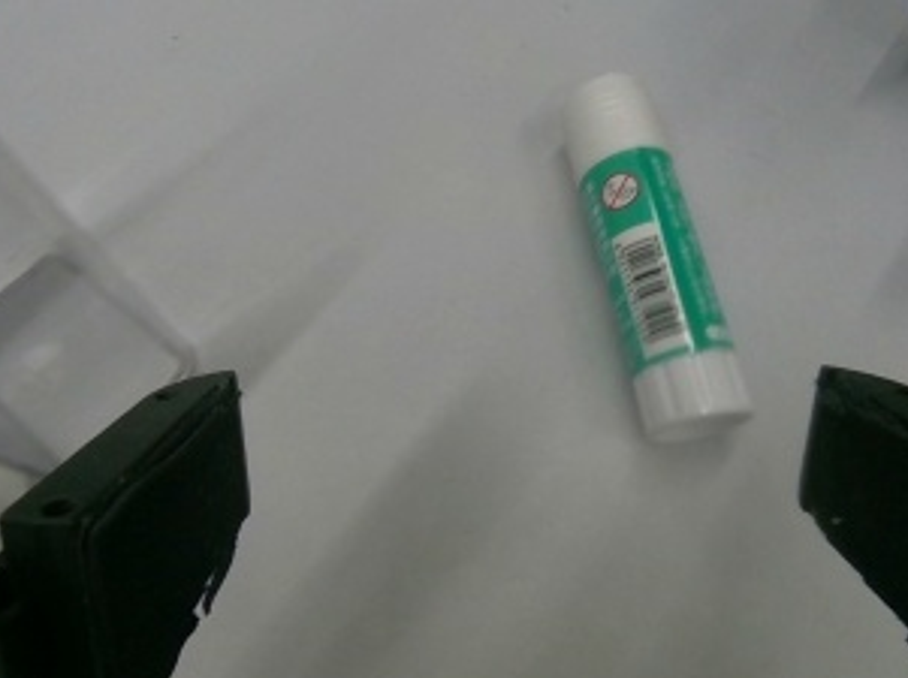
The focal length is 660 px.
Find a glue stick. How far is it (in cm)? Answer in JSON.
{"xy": [680, 348], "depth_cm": 14.9}
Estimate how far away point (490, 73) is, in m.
0.209
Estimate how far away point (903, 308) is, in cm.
17.9
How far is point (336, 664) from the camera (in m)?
0.144
